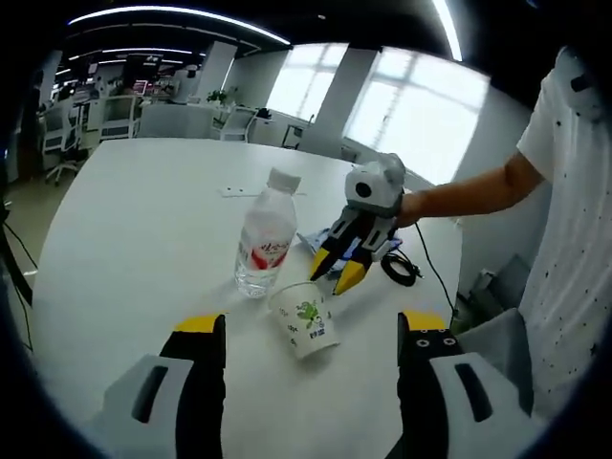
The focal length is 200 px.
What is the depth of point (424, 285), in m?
0.450
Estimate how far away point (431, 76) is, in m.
1.785
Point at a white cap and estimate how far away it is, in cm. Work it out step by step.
Position in the image: (283, 182)
Edge pixels: (269, 176), (298, 187)
Size in pixels = sqrt((298 - 269)**2 + (187 - 176)**2) = 31 px
Actual size ~ 3.1 cm
Depth = focal length * actual size / size in pixels = 200 * 3.1 / 31 = 20.0 cm
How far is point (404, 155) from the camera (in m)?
2.334
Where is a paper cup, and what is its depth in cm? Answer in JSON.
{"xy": [300, 313], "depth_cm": 20.6}
